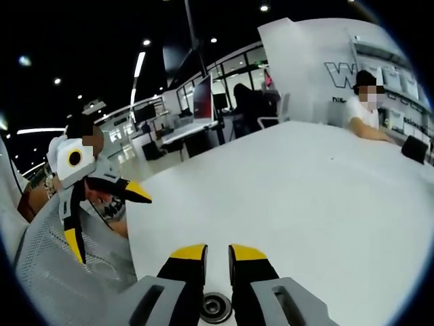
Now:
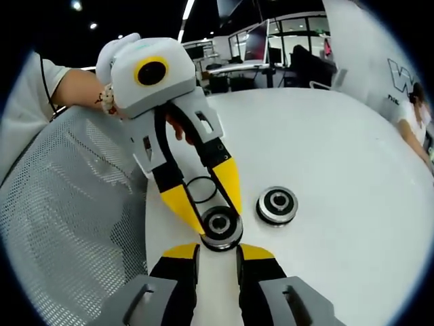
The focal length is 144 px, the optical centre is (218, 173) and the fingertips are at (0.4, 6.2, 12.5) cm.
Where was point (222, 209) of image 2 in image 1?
[210, 295]
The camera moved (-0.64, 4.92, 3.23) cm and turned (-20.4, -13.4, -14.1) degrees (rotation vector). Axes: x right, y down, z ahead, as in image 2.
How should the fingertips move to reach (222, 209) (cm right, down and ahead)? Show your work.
In image 1: (210, 295)
Lens distortion: too large to triangulate
Estimated depth ≈ 13.6 cm
Right of the camera = (x - centre x) · depth / focal length = (222 - 218) · 13.6 / 144 = 0.4 cm
Down from the camera = (y - centre y) · depth / focal length = (209 - 173) · 13.6 / 144 = 3.4 cm
Offset = (right, down, depth) - fingertips = (0.4, 3.4, 13.6) - (0.4, 6.2, 12.5) = (0.0, -2.8, 1.1) cm
Between the fingers? no
